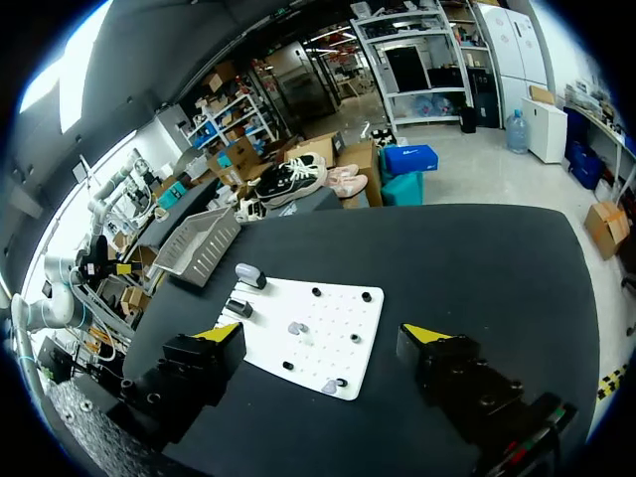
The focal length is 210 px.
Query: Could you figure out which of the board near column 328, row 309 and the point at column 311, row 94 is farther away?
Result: The point at column 311, row 94.
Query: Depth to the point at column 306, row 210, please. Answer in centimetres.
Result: Approx. 75.8 centimetres.
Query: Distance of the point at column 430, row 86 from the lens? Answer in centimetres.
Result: Approx. 179.2 centimetres.
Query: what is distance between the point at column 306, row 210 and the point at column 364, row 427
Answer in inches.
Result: Approx. 27.2 inches.
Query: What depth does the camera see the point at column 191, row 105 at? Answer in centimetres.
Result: Approx. 334.2 centimetres.
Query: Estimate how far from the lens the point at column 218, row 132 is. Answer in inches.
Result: Approx. 132.0 inches.
